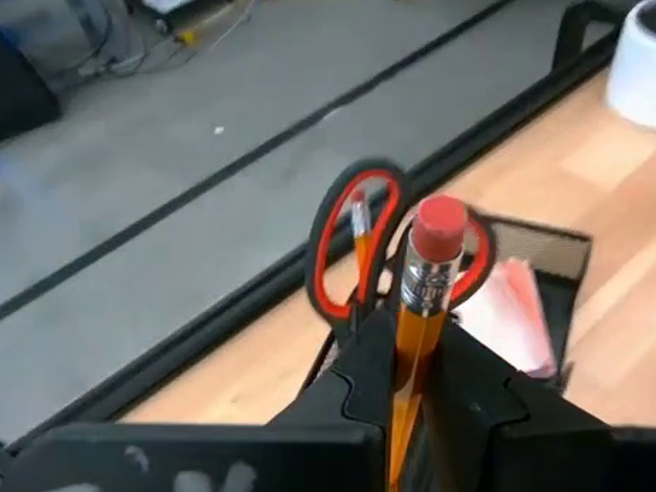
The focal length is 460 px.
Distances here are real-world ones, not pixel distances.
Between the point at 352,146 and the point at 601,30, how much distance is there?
134.4cm

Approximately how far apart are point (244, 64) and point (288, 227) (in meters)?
1.179

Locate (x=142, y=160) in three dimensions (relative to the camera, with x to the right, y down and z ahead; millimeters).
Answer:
(-786, -361, 1998)

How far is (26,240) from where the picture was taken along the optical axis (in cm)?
181.7

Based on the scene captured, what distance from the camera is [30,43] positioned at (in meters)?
2.576

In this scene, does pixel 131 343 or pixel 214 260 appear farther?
pixel 214 260

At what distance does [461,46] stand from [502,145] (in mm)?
1942

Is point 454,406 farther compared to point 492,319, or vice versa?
point 492,319

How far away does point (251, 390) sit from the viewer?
30.4 cm

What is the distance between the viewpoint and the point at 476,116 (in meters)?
1.767

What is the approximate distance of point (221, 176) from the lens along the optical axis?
1.833 meters

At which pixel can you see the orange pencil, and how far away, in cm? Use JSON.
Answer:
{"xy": [420, 309], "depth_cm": 7.5}

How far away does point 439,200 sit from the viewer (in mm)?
68

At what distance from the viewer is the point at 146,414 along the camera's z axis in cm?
30.8

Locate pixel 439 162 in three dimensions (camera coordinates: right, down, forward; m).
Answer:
(0.096, -0.071, 0.387)

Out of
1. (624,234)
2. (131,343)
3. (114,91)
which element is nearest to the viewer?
(624,234)

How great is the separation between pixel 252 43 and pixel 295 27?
24.4 cm

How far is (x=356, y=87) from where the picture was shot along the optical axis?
204.8 cm
